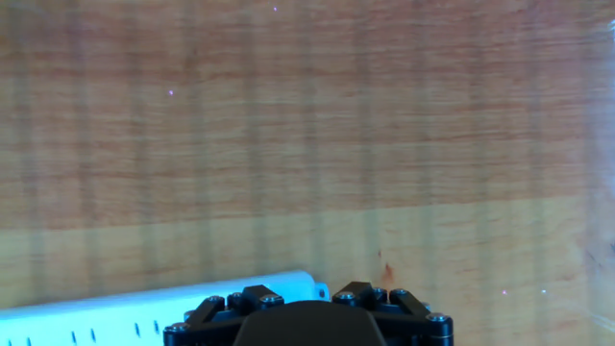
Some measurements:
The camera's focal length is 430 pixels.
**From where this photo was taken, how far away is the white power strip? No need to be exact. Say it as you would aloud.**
Twenty-nine centimetres.

